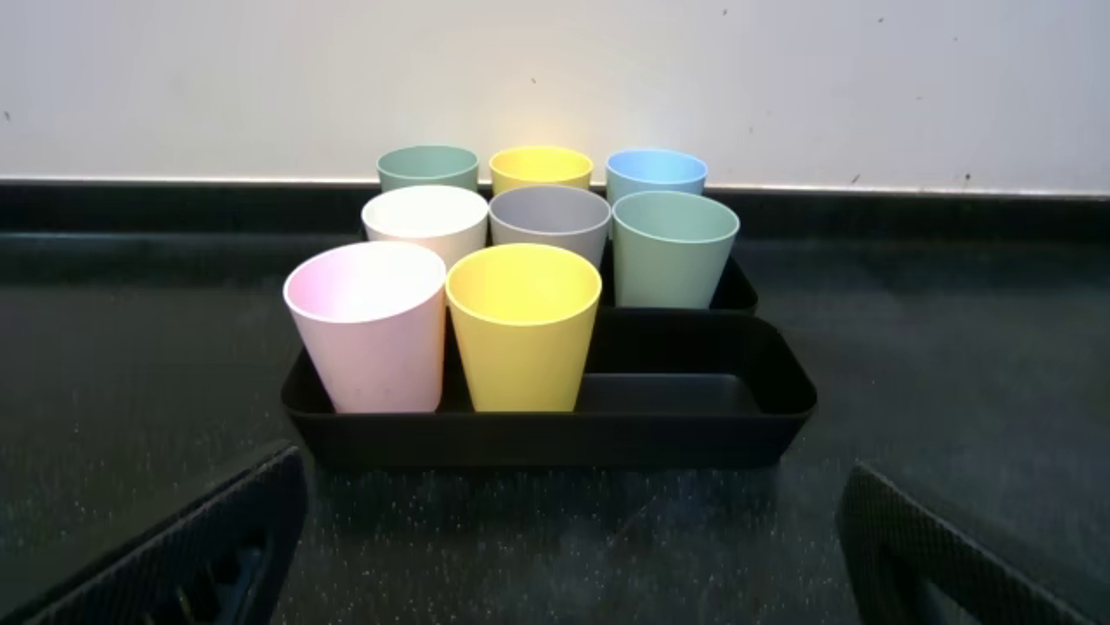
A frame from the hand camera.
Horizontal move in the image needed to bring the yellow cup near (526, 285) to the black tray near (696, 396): right.
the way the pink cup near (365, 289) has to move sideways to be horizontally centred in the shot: right.
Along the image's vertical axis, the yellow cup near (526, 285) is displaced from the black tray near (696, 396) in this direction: up.
